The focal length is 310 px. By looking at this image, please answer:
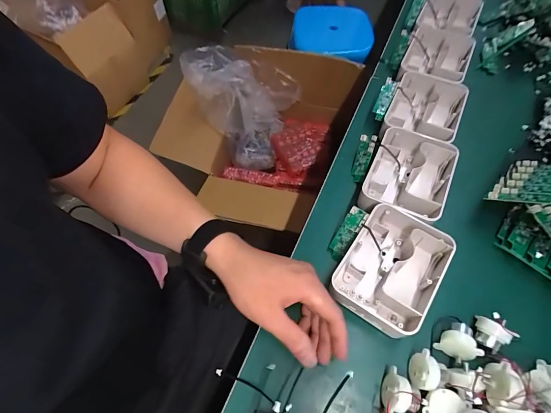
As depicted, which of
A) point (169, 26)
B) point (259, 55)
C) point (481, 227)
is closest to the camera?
point (481, 227)

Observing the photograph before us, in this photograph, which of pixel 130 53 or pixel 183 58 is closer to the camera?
pixel 183 58

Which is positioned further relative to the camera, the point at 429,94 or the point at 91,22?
the point at 91,22

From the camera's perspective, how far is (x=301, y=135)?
100.8cm

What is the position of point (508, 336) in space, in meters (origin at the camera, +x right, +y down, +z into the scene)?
(0.233, 0.130, 0.313)

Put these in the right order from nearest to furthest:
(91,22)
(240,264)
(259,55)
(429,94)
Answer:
1. (240,264)
2. (429,94)
3. (259,55)
4. (91,22)

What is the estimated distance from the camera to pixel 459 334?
317 millimetres

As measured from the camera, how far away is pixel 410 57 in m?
0.556

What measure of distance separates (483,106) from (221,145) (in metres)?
0.802

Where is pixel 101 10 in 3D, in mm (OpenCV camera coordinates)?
(-716, -804, 1287)

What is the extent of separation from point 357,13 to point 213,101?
1.898ft

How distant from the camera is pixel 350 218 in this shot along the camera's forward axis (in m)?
0.383

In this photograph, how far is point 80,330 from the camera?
276 mm

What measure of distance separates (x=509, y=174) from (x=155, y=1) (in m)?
1.683

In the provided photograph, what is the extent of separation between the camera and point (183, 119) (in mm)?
1132

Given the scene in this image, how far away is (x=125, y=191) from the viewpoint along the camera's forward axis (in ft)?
1.140

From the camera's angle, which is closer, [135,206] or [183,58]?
[135,206]

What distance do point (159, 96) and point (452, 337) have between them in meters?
1.761

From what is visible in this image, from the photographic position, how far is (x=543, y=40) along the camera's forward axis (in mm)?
530

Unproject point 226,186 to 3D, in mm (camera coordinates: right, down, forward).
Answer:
(-143, -57, 913)

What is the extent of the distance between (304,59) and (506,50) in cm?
47.9

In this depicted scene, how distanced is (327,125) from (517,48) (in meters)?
0.571

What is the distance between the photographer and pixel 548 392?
26.7 centimetres
